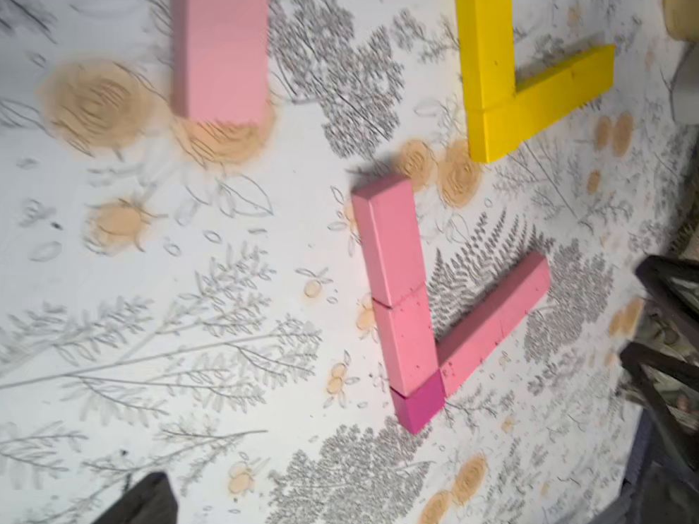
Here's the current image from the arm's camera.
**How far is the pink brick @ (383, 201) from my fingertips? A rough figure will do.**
149 mm.

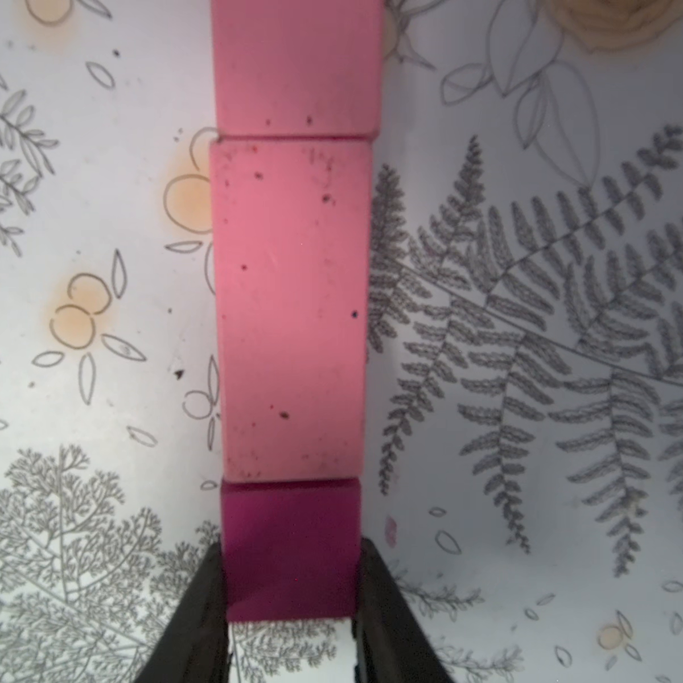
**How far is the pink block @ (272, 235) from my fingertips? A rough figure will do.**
74 mm.

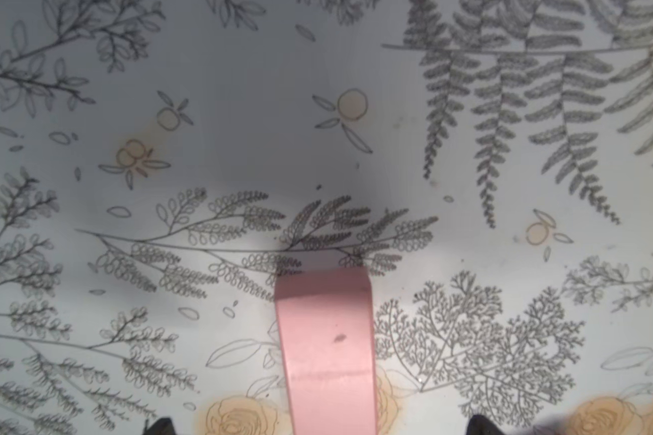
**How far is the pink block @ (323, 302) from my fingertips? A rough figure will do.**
33 mm.

